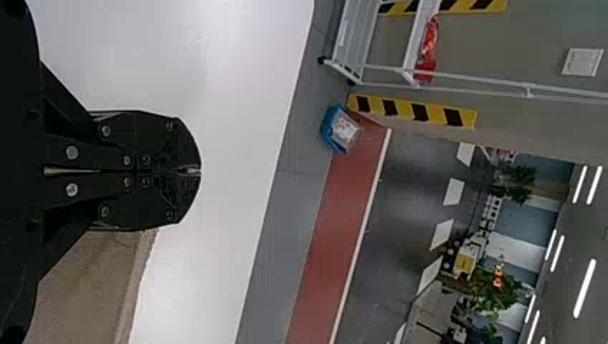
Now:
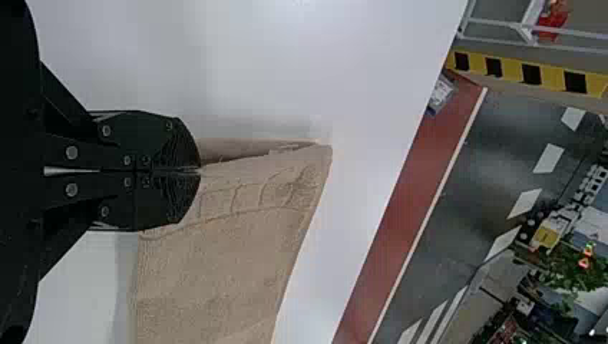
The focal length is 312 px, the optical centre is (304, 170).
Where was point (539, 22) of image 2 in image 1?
[417, 67]
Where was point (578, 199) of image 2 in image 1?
[483, 226]
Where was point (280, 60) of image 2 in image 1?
[73, 23]
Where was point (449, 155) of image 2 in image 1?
[367, 193]
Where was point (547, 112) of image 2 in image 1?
[444, 149]
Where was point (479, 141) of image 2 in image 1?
[391, 180]
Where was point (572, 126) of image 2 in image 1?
[467, 161]
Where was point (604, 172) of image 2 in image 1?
[497, 201]
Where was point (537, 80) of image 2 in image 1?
[425, 117]
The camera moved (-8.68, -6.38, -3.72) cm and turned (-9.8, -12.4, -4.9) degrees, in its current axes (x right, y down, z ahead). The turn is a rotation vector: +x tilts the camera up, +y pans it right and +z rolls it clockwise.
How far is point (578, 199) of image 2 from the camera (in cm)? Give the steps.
Match in image 1: (483, 226)
Lens distortion: small
Corrected for the turn = (483, 226) rotated by (9.8, 12.4, 4.9) degrees = (577, 197)
Disparity in y = 197 - 199 = -2 px, too small to triangulate
Depth ≈ 1164.1 cm
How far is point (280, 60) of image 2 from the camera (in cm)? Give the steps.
Match in image 1: (73, 23)
Lens distortion: small
Corrected for the turn = (73, 23) rotated by (9.8, 12.4, 4.9) degrees = (162, -41)
Disparity in x = 162 - 280 = -118 px
Pixels from centre = 162 - 304 = -142 px
Depth = (focal length * move right - pixels from centre * move ahead) / disparity = (312 * (-8.68) - (-142) * (-3.72)) / (-118) = (-2708.16 - 528.24) / (-118) = -3236.4 / (-118) = 27.4 cm
